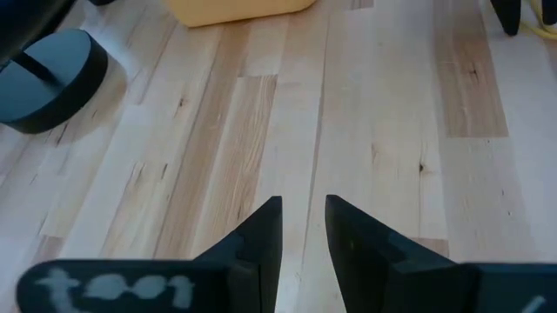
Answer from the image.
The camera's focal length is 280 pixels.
Say the depth of point (200, 67).
=> around 31.4 centimetres
how about point (378, 248), is it farther than 5 centimetres from the camera
True or false?
=> true
Measure point (378, 248) to point (480, 173), straight line.
=> around 16.5 centimetres
Looking at this photo, would you say point (19, 79) is nearer to the camera than point (480, 173)? True or false?
=> false
